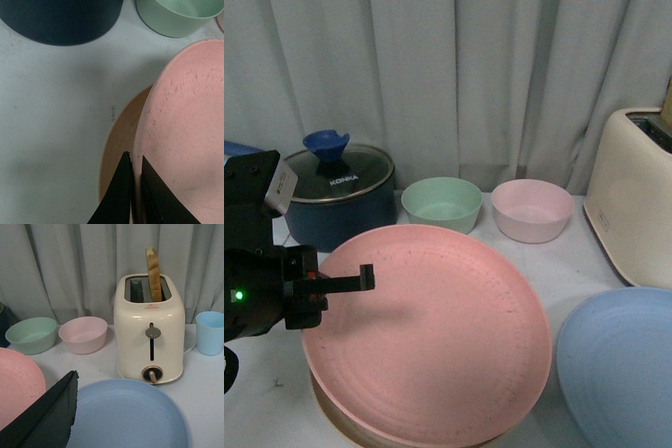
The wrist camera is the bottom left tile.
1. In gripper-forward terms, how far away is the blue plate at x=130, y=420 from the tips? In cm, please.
approx. 15.9 cm
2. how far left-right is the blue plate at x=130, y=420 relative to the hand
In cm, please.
2.6 cm left
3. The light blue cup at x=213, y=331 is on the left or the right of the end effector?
right
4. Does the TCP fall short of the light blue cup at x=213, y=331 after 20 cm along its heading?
yes
